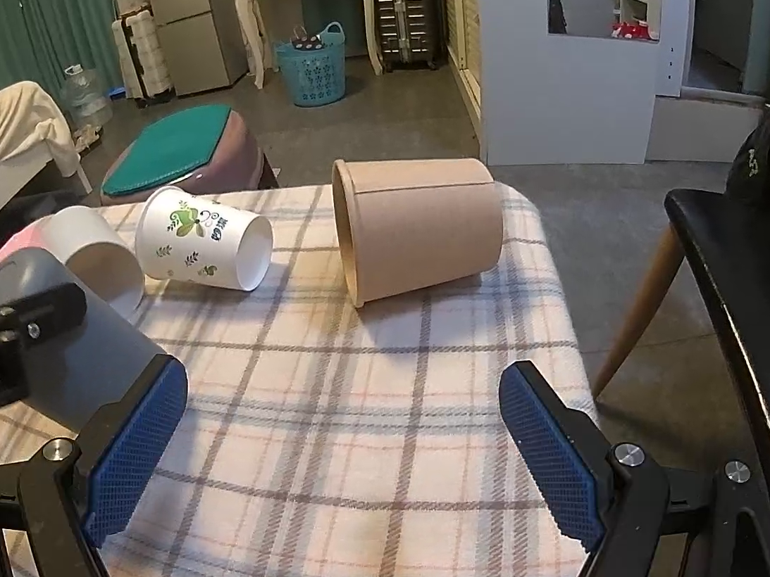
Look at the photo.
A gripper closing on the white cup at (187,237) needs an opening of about 2.2 inches.
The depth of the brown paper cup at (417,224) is 9.1 inches.
